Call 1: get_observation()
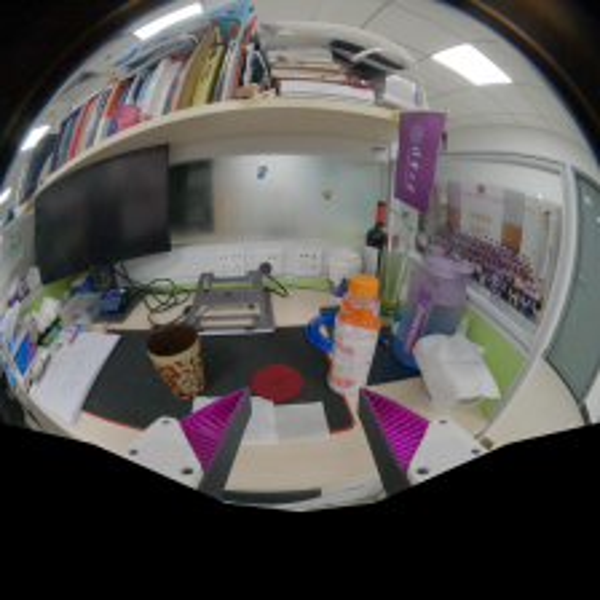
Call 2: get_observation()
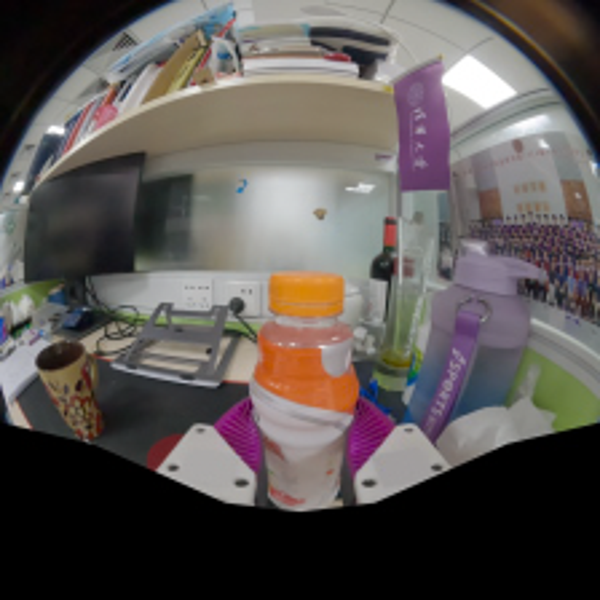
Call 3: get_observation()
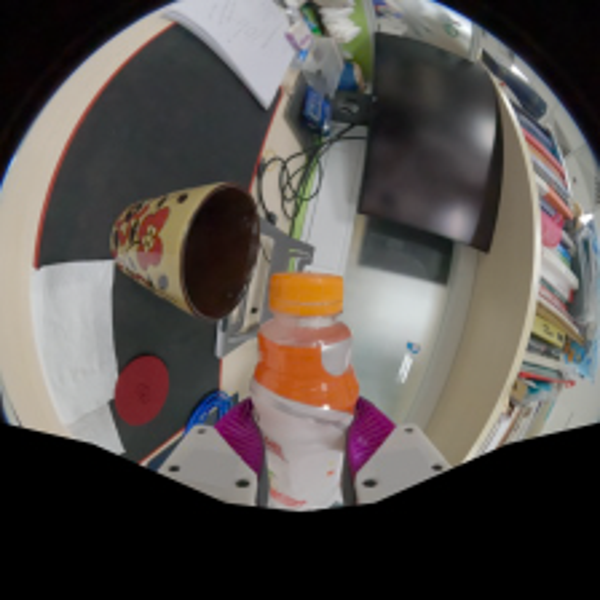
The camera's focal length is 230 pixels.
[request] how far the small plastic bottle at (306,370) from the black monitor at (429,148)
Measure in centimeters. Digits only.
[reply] 49.9
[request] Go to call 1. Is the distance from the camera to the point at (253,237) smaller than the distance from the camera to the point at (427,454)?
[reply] Nope
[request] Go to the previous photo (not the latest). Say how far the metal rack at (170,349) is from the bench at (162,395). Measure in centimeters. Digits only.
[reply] 16.9
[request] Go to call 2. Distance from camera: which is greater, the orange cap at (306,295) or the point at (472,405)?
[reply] point at (472,405)
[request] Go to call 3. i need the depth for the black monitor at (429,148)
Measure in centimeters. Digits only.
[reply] 35.0
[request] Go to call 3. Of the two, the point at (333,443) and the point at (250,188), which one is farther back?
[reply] point at (250,188)
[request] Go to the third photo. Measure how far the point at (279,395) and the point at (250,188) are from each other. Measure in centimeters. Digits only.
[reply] 31.7
